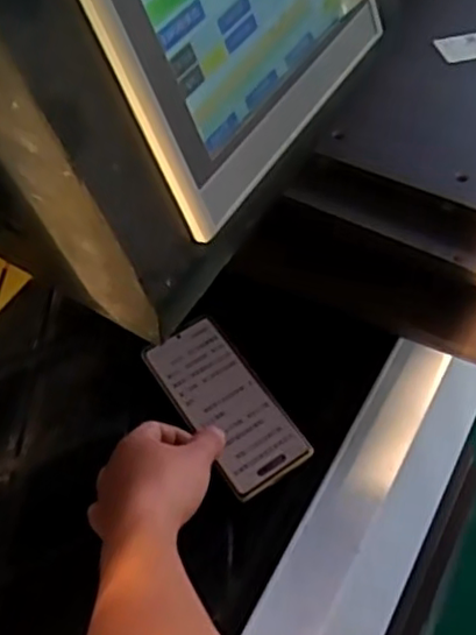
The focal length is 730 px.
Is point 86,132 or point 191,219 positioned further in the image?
point 191,219

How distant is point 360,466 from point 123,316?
0.376 meters

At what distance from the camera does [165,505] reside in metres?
0.481

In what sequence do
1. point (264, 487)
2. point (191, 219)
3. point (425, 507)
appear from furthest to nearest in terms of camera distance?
point (425, 507) → point (264, 487) → point (191, 219)

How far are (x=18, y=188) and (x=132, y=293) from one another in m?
0.068

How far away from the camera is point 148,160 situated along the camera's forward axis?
12.27 inches

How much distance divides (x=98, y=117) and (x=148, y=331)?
109 millimetres

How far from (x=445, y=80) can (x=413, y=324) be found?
0.901ft

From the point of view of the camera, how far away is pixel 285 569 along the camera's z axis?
0.618m

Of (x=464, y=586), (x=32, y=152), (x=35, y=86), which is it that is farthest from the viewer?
(x=464, y=586)

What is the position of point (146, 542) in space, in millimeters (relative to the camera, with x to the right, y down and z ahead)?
(-52, 126, 434)

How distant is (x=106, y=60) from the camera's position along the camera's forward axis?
28.2 centimetres

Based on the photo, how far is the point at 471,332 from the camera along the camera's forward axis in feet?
2.185

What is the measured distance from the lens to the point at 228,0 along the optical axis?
0.324 m

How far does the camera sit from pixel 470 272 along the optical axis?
2.088 feet

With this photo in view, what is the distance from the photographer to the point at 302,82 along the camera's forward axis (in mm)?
381

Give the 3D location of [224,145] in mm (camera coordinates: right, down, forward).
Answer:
(-7, -81, 339)

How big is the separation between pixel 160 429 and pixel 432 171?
1.292ft

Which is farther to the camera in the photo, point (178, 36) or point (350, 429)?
point (350, 429)

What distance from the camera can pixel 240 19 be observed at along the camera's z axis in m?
0.334

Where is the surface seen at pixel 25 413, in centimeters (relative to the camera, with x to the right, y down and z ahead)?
(-18.5, 8.2, 65.0)

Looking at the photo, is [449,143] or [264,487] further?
[449,143]

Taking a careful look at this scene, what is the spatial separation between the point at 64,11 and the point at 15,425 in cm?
44.8
